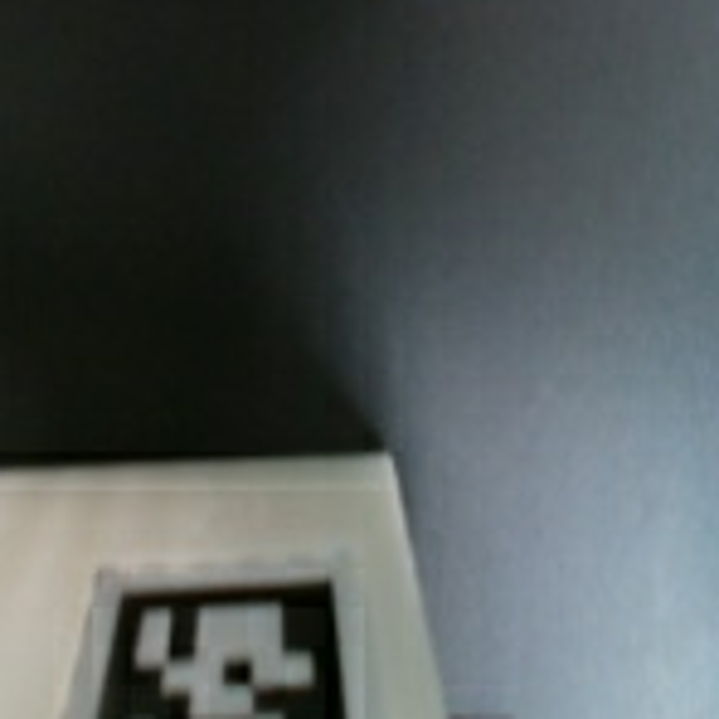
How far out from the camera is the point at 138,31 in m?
0.077

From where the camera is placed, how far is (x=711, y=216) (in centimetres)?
8.7

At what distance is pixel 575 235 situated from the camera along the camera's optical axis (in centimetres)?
8.5

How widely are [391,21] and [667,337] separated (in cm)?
3.7

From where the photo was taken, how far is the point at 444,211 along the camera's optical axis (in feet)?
0.274

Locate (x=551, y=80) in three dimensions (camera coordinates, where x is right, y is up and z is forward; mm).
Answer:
(20, 16, 82)

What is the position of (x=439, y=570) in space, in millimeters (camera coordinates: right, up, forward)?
(9, -14, 91)

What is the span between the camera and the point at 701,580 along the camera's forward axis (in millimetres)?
95

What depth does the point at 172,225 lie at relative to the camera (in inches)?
3.18

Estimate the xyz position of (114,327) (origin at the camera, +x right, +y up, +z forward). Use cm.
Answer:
(-2.7, 0.2, 8.2)

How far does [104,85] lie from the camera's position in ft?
0.254

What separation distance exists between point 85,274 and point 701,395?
6.9cm

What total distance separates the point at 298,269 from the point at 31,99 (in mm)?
29

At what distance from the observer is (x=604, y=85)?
83 mm

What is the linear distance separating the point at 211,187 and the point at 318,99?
1.2cm

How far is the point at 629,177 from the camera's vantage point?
8.5 cm
